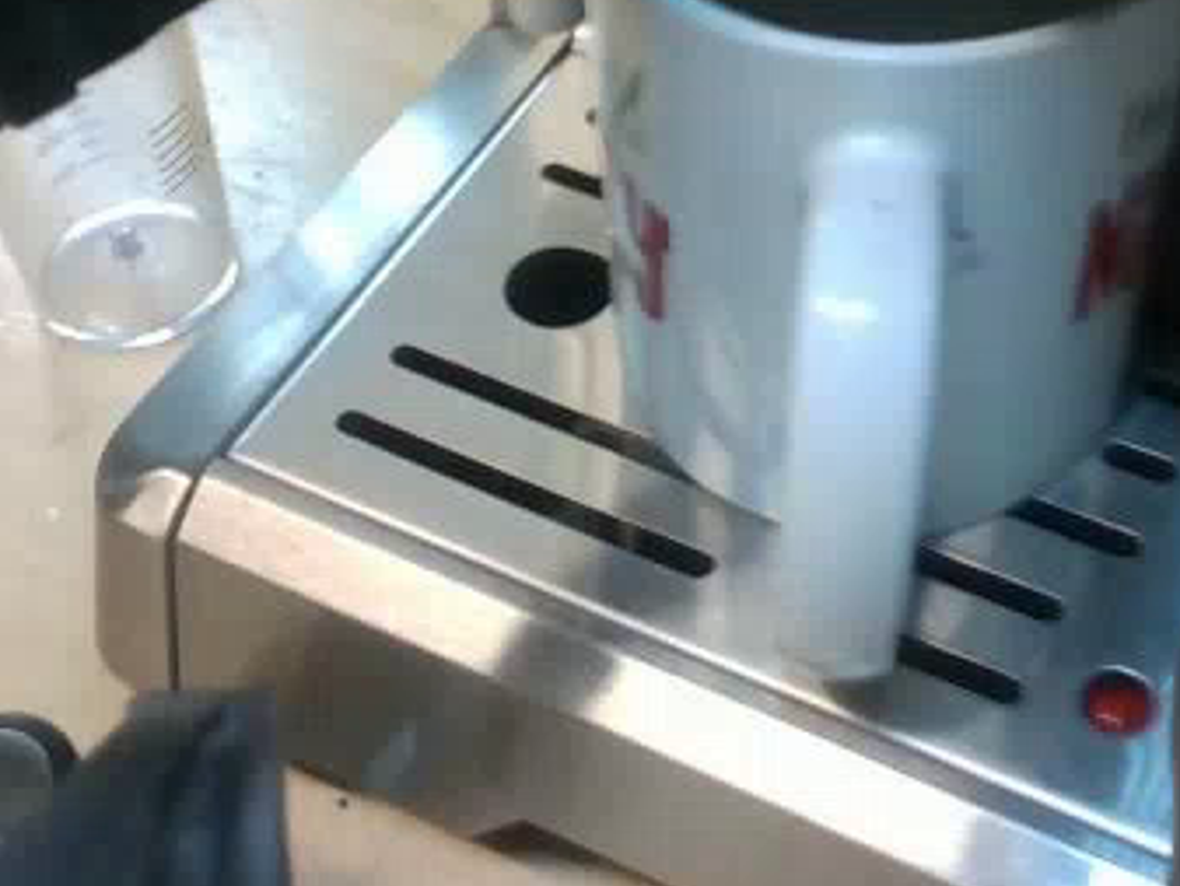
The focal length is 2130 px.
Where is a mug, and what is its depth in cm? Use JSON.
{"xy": [891, 64], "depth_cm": 24.7}
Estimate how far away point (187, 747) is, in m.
0.108
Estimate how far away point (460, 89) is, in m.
0.389
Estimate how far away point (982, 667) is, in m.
0.301
